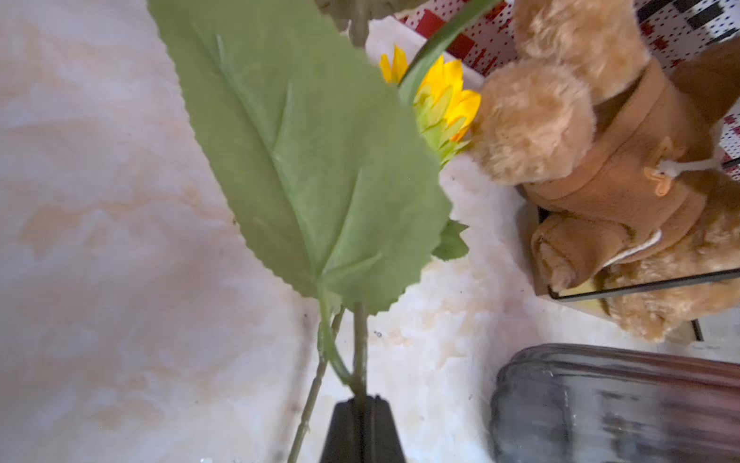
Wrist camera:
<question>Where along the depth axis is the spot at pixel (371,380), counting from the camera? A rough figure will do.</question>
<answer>Around 17 cm.</answer>
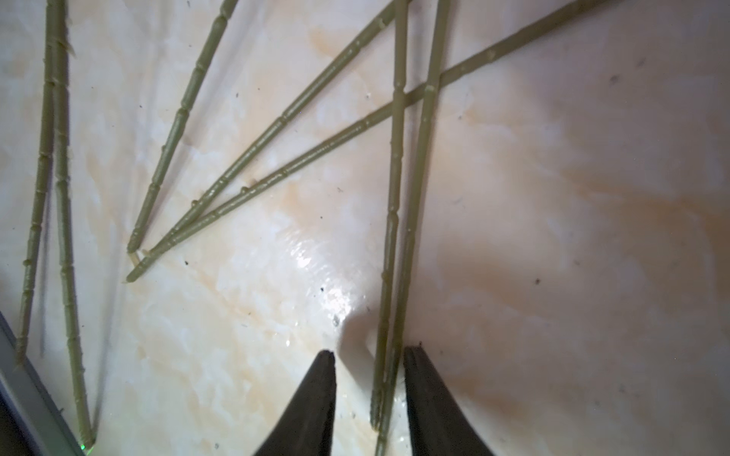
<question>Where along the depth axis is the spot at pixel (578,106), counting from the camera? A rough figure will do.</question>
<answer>Around 8 cm.</answer>
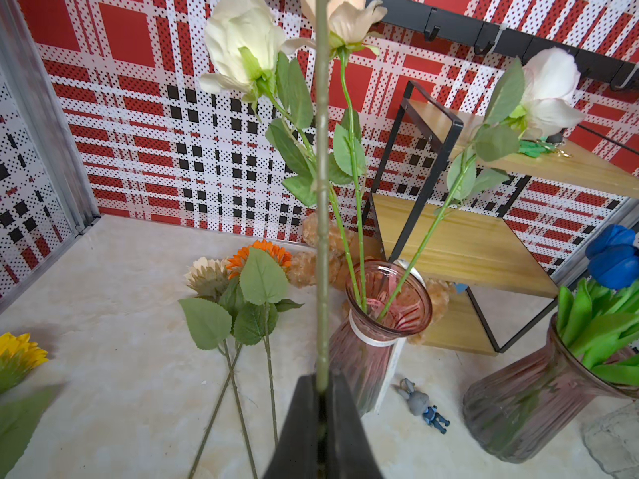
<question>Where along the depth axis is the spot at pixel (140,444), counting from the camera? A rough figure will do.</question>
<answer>Around 33 cm.</answer>
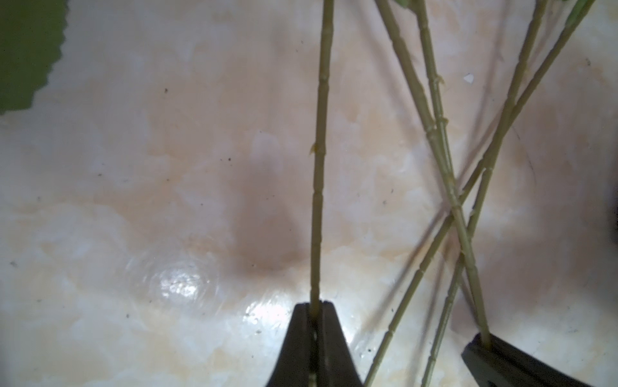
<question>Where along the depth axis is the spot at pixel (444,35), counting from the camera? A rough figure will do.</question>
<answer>Around 12 cm.</answer>
